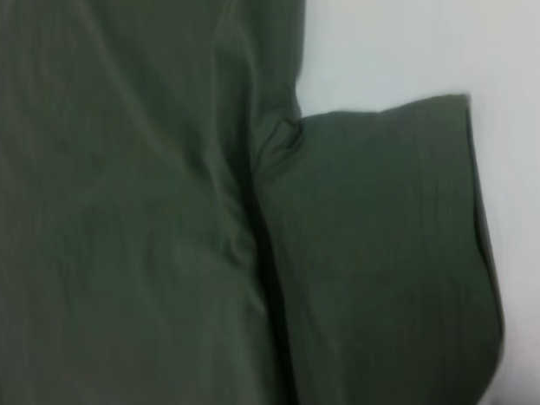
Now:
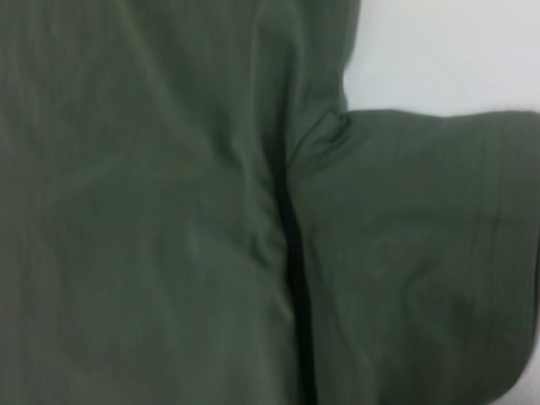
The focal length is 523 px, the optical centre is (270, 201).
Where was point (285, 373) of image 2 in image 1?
[263, 363]
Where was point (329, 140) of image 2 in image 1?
[285, 146]
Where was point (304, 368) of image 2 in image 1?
[280, 356]
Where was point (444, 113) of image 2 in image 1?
[380, 110]
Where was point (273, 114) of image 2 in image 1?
[234, 128]
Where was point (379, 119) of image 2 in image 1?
[325, 122]
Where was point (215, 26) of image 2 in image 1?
[181, 55]
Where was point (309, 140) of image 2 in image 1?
[268, 148]
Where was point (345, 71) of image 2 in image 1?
[297, 82]
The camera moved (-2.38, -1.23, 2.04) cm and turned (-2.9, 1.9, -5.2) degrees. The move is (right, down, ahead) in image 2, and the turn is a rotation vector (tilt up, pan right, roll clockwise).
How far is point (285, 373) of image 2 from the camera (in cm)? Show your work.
Same point in image 1: (263, 363)
Lens distortion: small
Corrected for the turn = (263, 363) rotated by (2.9, -1.9, 5.2) degrees = (233, 333)
Disparity in x = 233 − 285 = -52 px
Pixels from centre = 233 − 270 = -37 px
Depth = (focal length × move right − pixels from centre × move ahead) ÷ disparity = (523 × (-2.38) − (-37) × 2.04) ÷ (-52) = (-1244.74 − (-75.48)) ÷ (-52) = -1169.26 ÷ (-52) = 22.5 cm
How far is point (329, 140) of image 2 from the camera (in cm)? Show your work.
Same point in image 1: (285, 146)
Lens distortion: small
Corrected for the turn = (285, 146) rotated by (2.9, -1.9, 5.2) degrees = (274, 120)
Disparity in x = 274 − 329 = -55 px
Pixels from centre = 274 − 270 = 4 px
Depth = (focal length × move right − pixels from centre × move ahead) ÷ disparity = (523 × (-2.38) − 4 × 2.04) ÷ (-55) = (-1244.74 − 8.16) ÷ (-55) = -1252.9 ÷ (-55) = 22.8 cm
